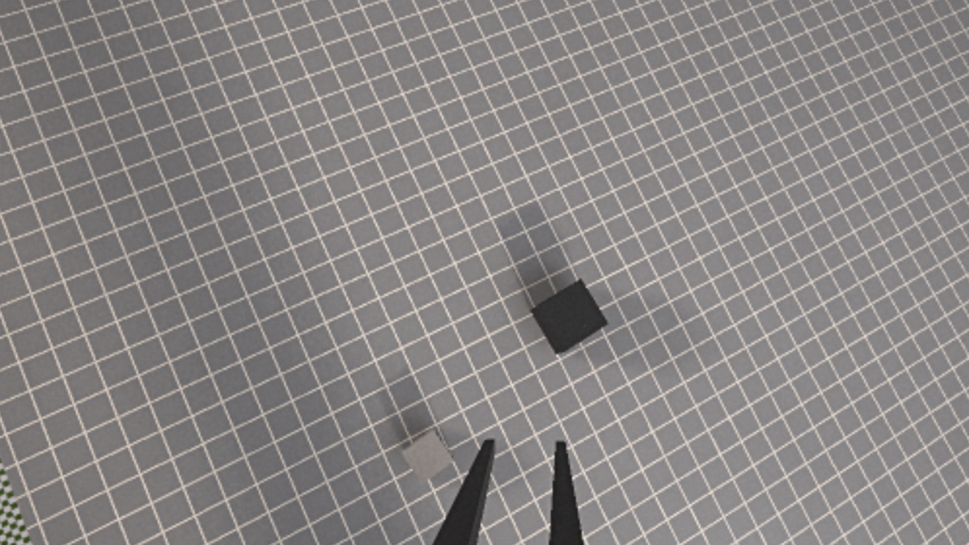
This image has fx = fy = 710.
[request] What distance is the block at (x=427, y=456) from the camera at? Give it in centimeters. A rough figure will do. Digits only.
[reply] 40
[request] What distance is the block at (x=569, y=316) from the camera at? Give it in centimeters. A rough figure will do. Digits only.
[reply] 43
[request] What distance is the spot at pixel (x=84, y=520) from the camera at? Give it in centimeters. A rough figure will do. Digits only.
[reply] 38
